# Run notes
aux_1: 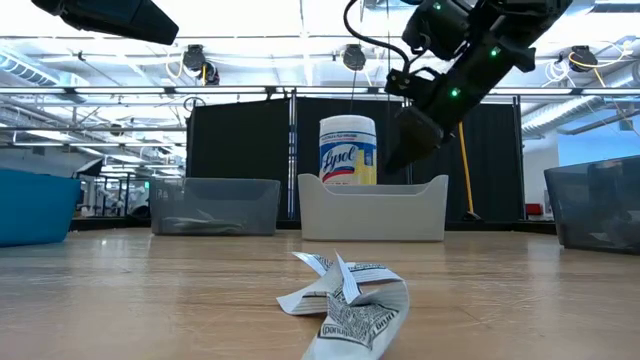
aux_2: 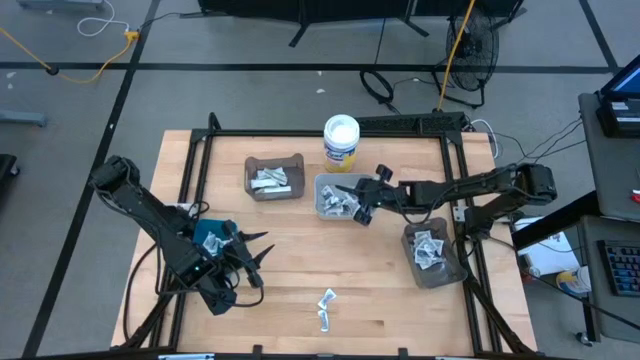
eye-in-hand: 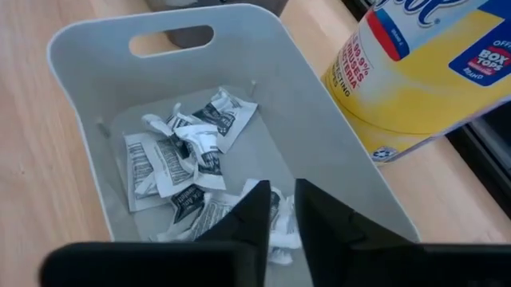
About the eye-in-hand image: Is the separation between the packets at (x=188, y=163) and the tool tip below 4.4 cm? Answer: Nope
